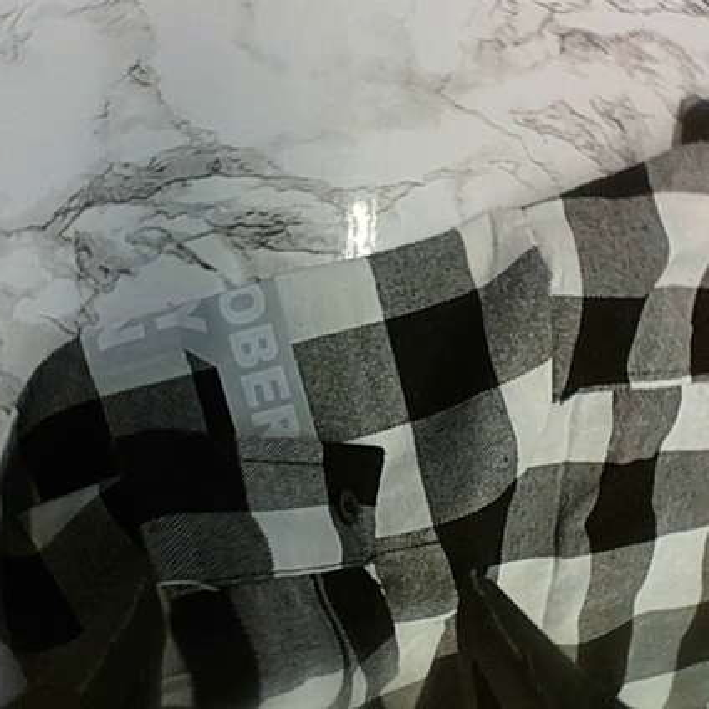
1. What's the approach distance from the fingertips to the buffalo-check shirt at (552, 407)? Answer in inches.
About 4.3 inches.
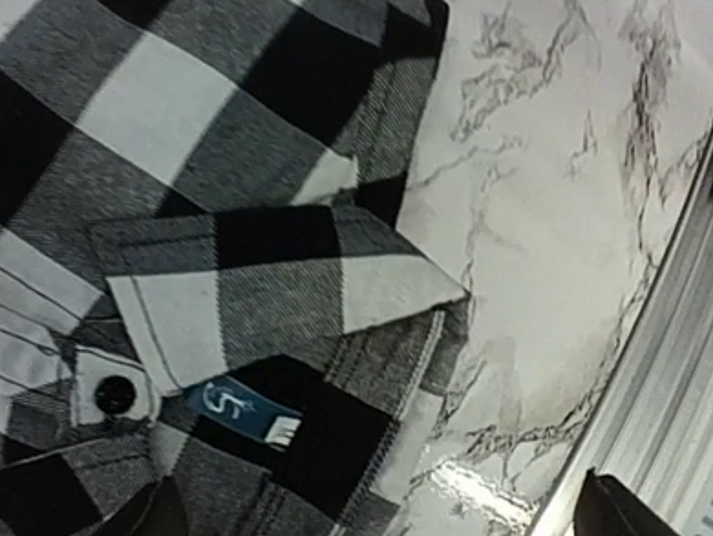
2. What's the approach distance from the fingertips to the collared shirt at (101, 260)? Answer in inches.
About 3.1 inches.
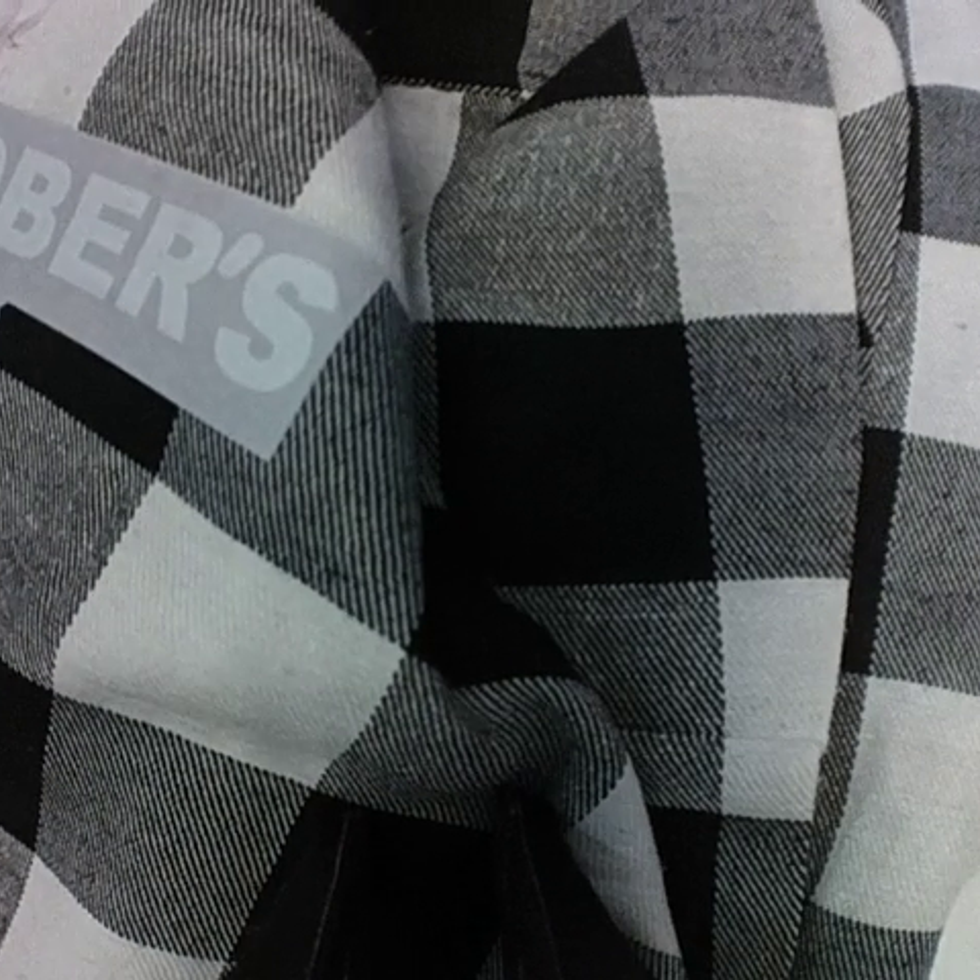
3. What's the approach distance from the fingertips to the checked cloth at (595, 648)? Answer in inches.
About 0.8 inches.
